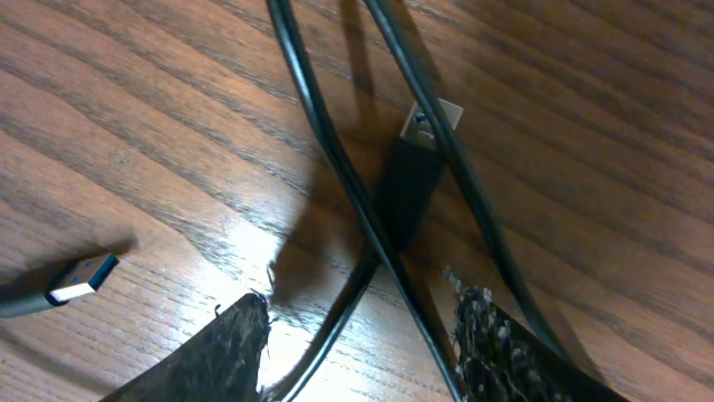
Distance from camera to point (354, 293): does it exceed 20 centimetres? no
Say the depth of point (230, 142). 10.2 centimetres.
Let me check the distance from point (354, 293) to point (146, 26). About 9.5 centimetres.
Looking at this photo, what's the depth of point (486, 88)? It's 9.7 centimetres away.
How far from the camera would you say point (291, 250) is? About 10.7 centimetres.
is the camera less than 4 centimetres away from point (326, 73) no
